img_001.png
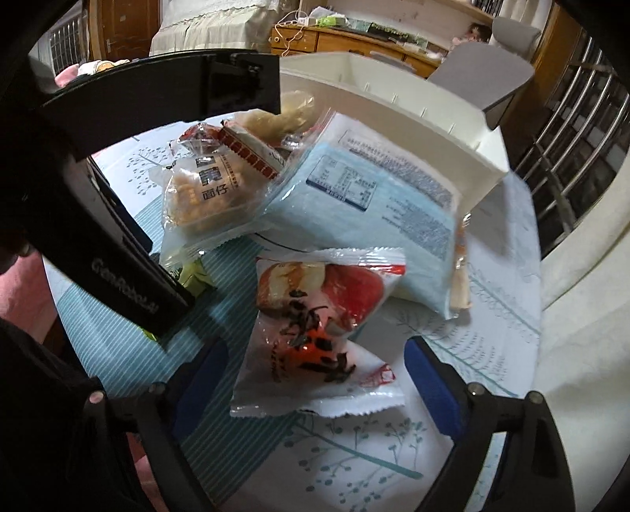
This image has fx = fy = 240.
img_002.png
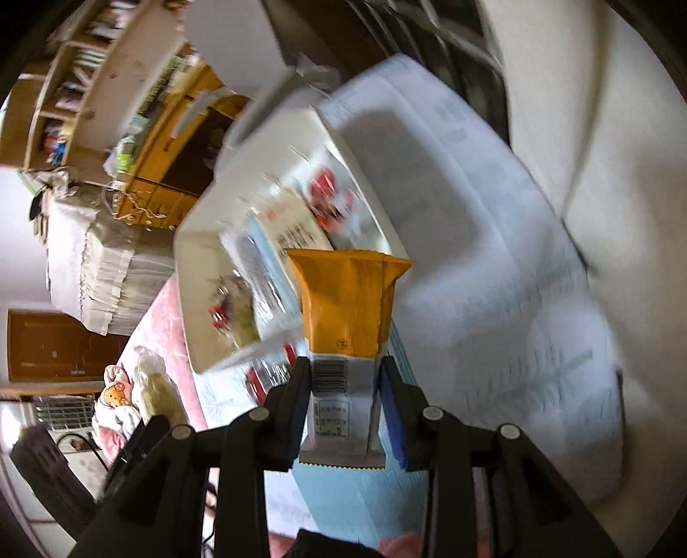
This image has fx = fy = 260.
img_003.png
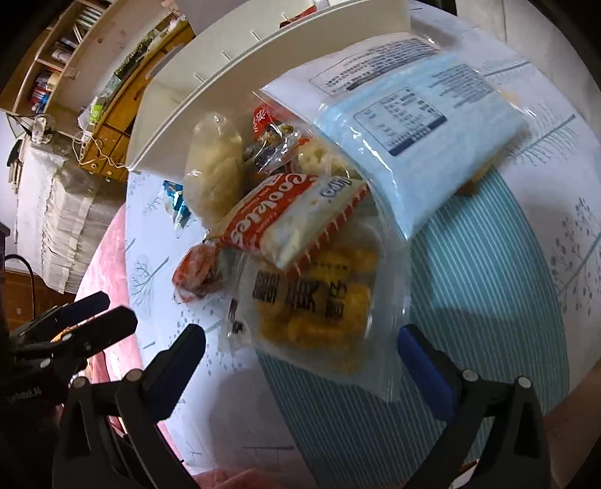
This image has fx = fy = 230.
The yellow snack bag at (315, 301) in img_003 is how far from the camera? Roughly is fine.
About 5 inches

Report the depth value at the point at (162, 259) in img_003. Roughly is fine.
About 10 inches

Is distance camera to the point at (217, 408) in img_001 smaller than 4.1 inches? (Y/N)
N

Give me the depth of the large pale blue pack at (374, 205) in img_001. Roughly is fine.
About 7 inches

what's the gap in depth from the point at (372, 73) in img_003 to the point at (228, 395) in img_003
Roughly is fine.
About 3 inches

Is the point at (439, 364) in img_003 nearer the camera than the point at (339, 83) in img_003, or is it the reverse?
The point at (439, 364) in img_003

